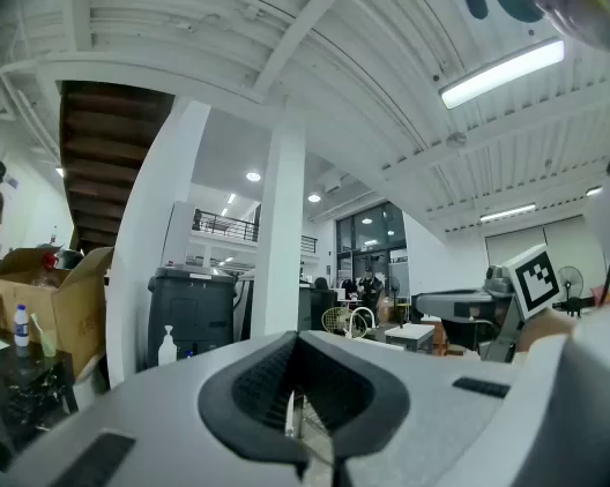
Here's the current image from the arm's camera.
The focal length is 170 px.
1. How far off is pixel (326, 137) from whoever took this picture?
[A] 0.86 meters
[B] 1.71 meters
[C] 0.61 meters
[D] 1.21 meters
[B] 1.71 meters
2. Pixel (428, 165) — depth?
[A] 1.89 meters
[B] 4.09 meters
[A] 1.89 meters
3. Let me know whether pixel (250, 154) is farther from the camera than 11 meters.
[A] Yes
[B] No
[B] No
